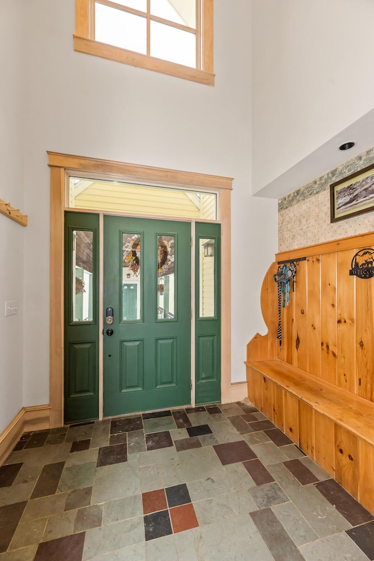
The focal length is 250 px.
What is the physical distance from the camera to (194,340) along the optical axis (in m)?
2.81

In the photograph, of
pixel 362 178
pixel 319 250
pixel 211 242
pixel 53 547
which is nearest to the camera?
pixel 53 547

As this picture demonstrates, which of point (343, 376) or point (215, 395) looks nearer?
point (343, 376)

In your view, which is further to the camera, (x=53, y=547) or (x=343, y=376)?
(x=343, y=376)

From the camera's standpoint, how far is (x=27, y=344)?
2346 mm

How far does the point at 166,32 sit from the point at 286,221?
8.42 feet

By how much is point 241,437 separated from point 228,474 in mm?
448

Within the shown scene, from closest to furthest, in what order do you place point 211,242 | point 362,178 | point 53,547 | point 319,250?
point 53,547
point 362,178
point 319,250
point 211,242

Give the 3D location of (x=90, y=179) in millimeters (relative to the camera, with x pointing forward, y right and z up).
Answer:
(2578, -986, 1027)

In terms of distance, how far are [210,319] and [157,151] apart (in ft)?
6.29

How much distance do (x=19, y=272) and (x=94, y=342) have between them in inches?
37.1

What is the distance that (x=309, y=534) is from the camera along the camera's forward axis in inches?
53.6

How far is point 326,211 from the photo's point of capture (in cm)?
238

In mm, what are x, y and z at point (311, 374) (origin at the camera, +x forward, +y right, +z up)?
(2510, 1238, -936)

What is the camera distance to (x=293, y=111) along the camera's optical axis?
7.41 ft

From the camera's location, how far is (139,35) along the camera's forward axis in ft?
9.07

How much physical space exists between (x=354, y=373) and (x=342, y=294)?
0.66 metres

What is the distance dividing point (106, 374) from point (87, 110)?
262 centimetres

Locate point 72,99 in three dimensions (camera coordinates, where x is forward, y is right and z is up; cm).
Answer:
(245, -111, 175)

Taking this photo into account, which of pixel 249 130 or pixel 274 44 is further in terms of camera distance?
pixel 249 130

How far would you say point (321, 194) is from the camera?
2.44 m

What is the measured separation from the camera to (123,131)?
2.59 metres

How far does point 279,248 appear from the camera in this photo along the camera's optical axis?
10.1 ft
